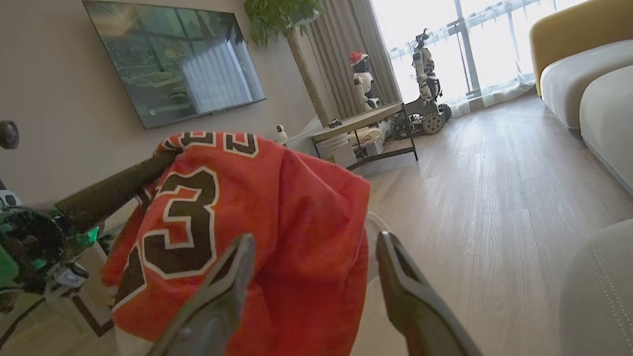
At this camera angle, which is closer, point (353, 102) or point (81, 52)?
point (81, 52)

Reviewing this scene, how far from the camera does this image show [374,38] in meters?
3.49

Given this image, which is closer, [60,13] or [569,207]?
[569,207]

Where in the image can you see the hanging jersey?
[289,267]

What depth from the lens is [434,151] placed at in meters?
2.36

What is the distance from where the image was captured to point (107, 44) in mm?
1724

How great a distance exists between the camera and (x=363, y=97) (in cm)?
328.9

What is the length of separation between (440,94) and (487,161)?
162.4 cm

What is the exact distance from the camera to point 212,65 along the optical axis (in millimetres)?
2327

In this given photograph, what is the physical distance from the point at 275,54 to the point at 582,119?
8.515ft

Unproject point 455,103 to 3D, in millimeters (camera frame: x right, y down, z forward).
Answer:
(1509, -802, 3373)

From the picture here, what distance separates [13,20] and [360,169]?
91.69 inches

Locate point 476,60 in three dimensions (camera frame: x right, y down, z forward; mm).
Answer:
(1686, -1234, 3297)

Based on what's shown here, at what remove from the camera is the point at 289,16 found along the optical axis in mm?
2995

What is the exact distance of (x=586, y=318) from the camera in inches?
13.08

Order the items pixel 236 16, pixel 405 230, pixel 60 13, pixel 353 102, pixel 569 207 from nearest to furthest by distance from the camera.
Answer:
1. pixel 569 207
2. pixel 405 230
3. pixel 60 13
4. pixel 236 16
5. pixel 353 102

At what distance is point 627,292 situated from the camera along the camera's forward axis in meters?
0.30

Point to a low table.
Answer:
(368, 117)

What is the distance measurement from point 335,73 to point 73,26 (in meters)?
2.61
